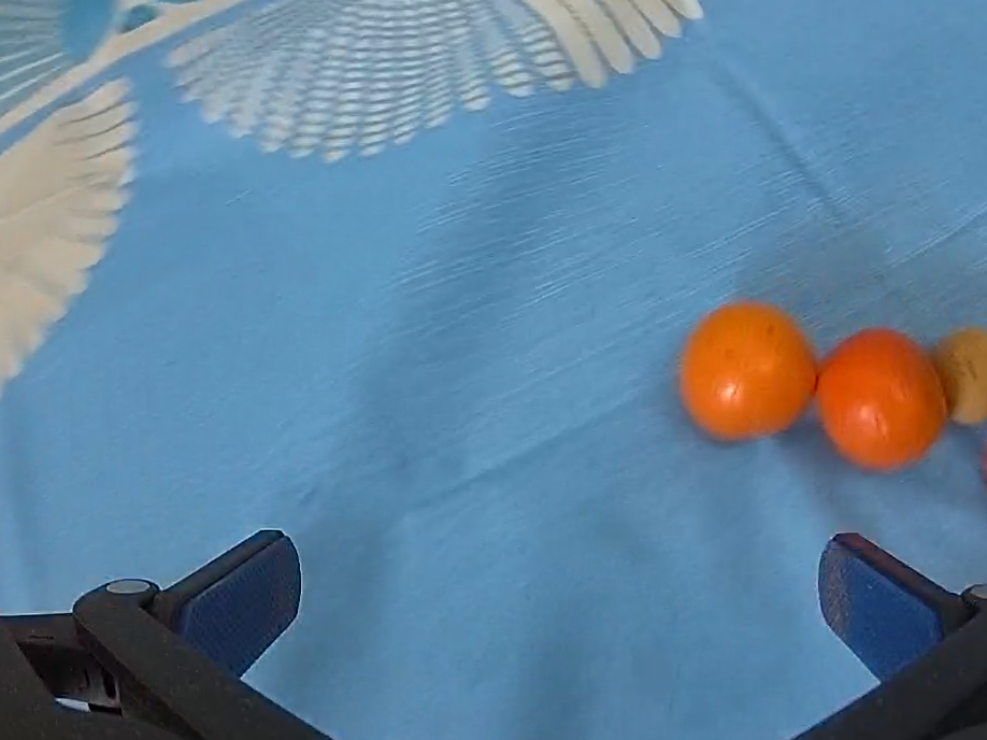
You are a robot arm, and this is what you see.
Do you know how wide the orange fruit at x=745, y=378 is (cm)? 3.5cm
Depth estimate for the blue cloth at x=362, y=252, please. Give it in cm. 25.0cm
